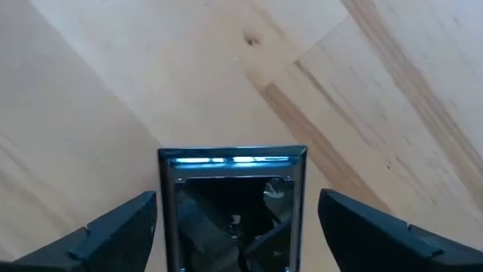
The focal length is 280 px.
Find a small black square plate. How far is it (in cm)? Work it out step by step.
Location: (232, 187)
Edge pixels: (164, 215), (302, 213)
Span in pixels = √((302 − 164)² + (215 − 213)²) = 138 px
Actual span ≈ 5.8 cm
Depth = focal length × actual span / span in pixels = 280 × 5.8 / 138 = 11.8 cm
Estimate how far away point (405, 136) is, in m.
0.12
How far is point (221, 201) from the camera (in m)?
0.11
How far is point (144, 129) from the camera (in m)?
0.12
